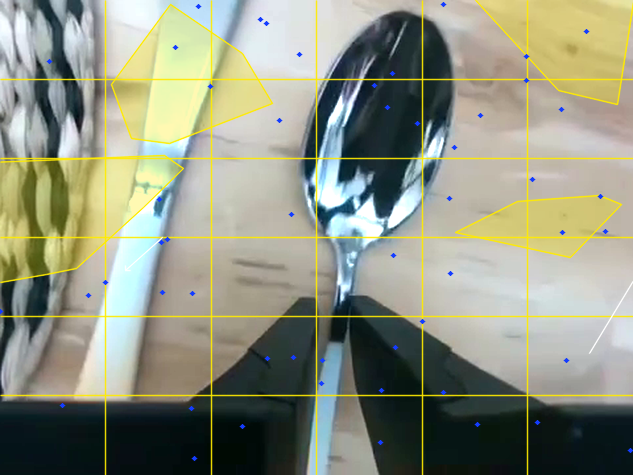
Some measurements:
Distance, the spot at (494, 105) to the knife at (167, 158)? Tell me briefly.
About 92 millimetres.
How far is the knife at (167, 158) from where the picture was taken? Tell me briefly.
About 104 millimetres.
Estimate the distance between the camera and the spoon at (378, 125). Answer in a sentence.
The spoon at (378, 125) sits about 109 millimetres away.
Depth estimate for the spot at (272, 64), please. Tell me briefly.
About 112 millimetres.
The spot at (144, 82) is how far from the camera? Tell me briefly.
Approximately 104 millimetres.
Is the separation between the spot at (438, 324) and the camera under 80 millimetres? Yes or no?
No.
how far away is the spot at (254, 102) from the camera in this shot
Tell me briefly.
Somewhere near 111 millimetres.
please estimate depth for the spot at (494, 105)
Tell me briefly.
About 124 millimetres.
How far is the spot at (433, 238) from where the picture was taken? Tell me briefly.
120 millimetres from the camera.
